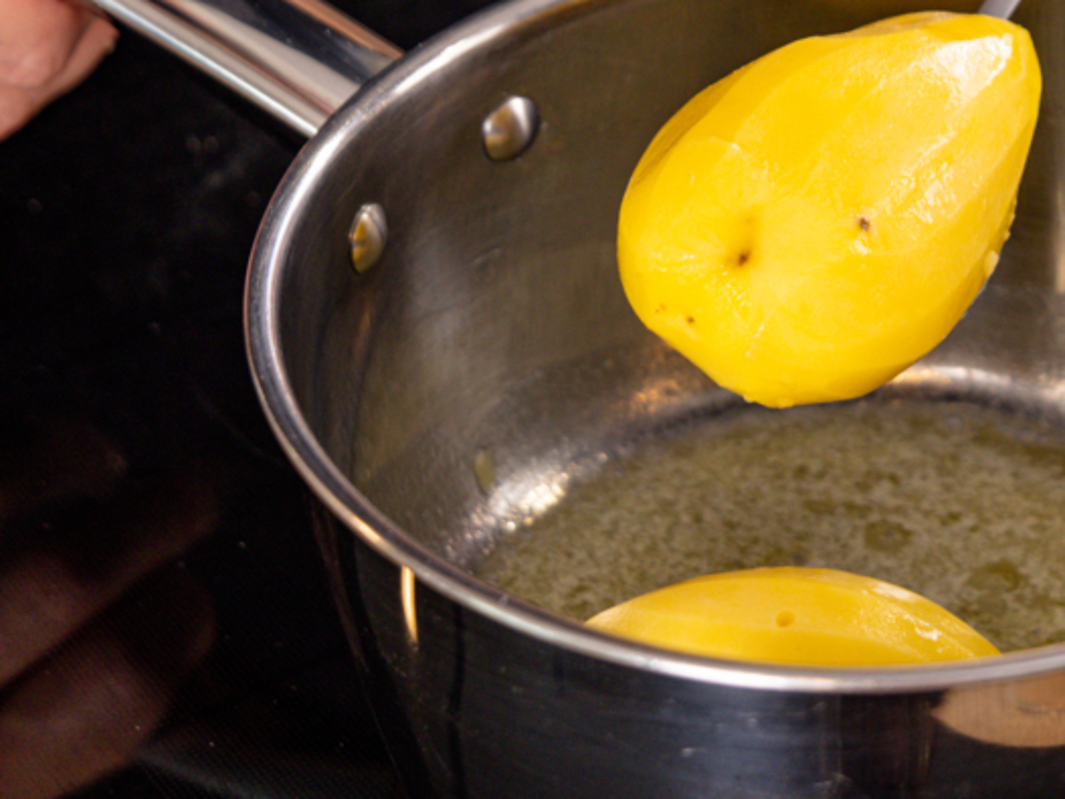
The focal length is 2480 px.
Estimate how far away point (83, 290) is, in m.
0.433
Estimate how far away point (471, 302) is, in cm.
41.6
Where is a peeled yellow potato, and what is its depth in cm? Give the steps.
Position in the image: (833, 205)
Opposite edges: (663, 338), (1031, 43)
Span in pixels = √((1031 - 663)² + (338 - 43)²) = 472 px
Physical span ≈ 6.8 cm
Distance from the camera = focal length · physical span / span in pixels = 2480 · 6.8 / 472 = 35.7 cm
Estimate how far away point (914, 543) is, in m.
0.403
